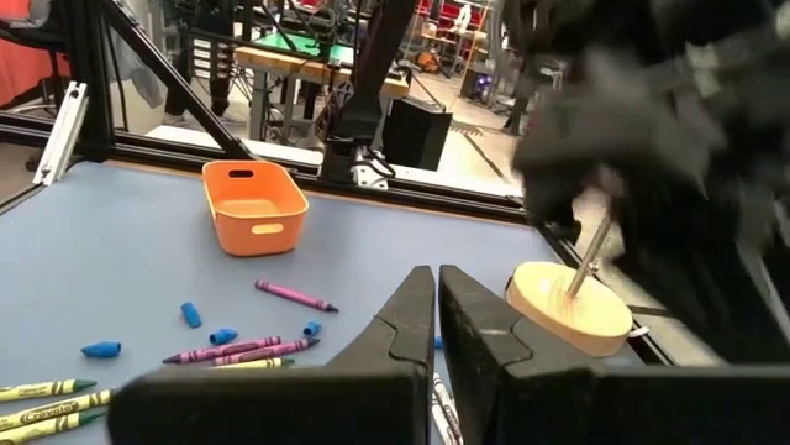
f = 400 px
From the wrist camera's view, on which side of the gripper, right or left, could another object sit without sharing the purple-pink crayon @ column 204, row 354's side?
right

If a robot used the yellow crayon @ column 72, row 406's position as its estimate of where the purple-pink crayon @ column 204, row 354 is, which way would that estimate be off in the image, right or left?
left

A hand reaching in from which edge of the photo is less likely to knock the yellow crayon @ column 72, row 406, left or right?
right

